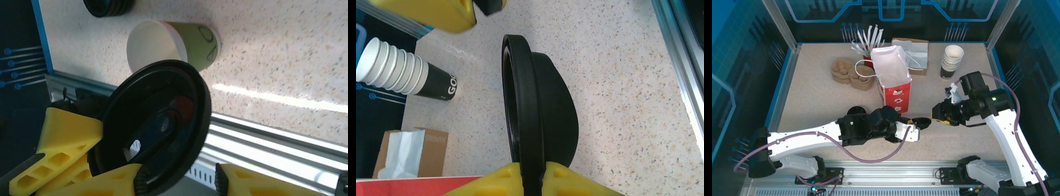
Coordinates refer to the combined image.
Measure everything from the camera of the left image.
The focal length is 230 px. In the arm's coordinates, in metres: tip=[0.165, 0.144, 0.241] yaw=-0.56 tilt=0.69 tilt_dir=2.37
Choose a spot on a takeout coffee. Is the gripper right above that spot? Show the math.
Takeout coffee: pixel (190, 51)
Spot straight below the gripper: (306, 67)
Gap right in the image ≈ -0.103 m
Gap up in the image ≈ 0.021 m
Image right, in the arm's axes = (cos(yaw), sin(yaw)) = (cos(-0.56), sin(-0.56)) = (0.847, -0.531)
Image up, in the arm's axes = (-sin(yaw), cos(yaw)) = (0.531, 0.847)
Move = gap right * image right + gap up * image up = -0.103 * (0.847, -0.531) + 0.021 * (0.531, 0.847) = (-0.076, 0.072) m
Goal = tip + move = (0.165, 0.144) + (-0.076, 0.072) = (0.089, 0.216) m
Length of the move = sqrt((-0.076)^2 + 0.072^2) = 0.105 m
Lined up (within 0.02 m)? 0.105 >= 0.02, so no
